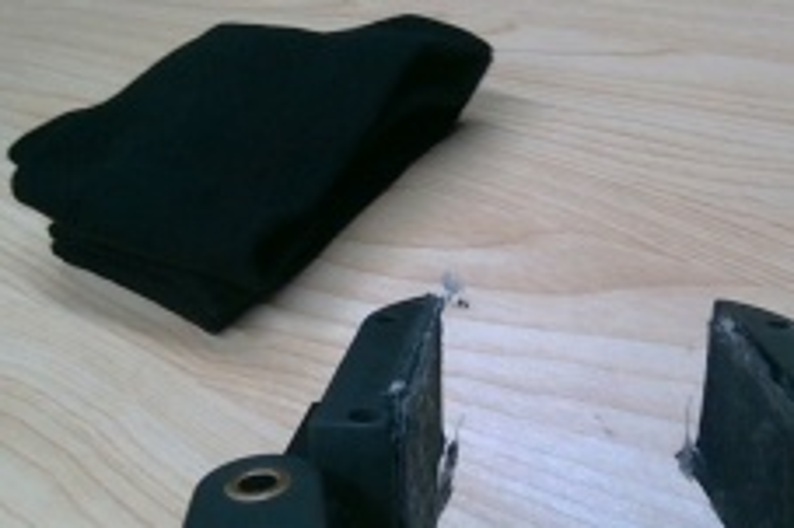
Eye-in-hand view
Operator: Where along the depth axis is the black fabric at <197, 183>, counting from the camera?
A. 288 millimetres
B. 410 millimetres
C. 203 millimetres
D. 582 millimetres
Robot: C. 203 millimetres
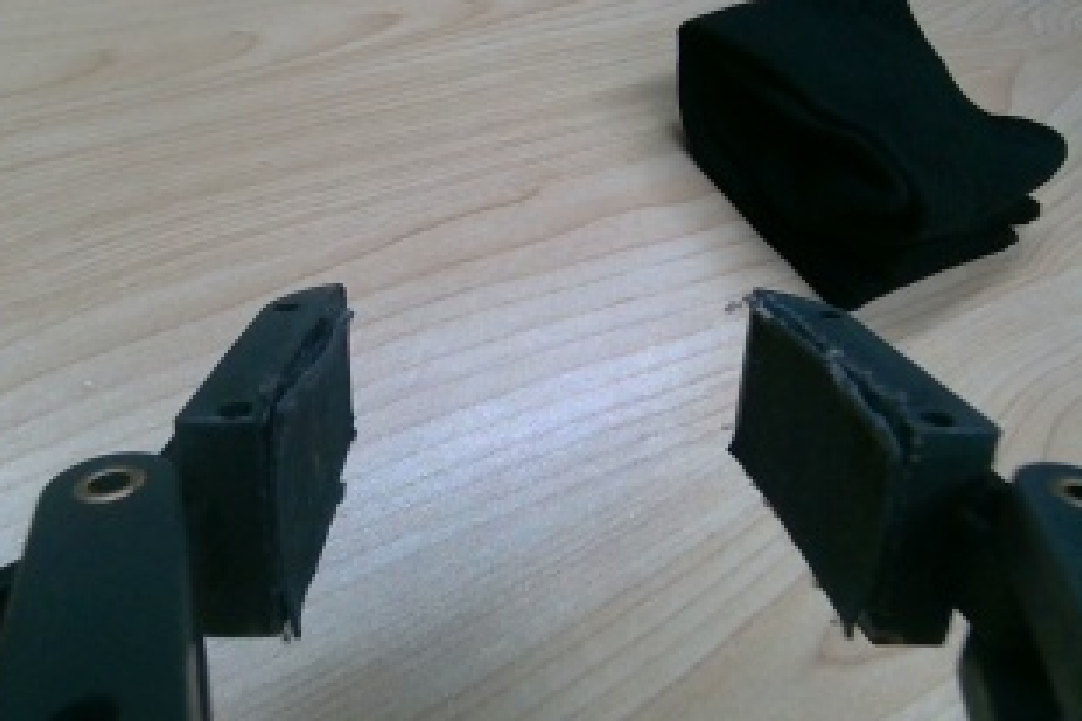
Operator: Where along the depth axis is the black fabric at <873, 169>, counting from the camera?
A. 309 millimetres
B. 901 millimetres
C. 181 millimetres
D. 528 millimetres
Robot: C. 181 millimetres
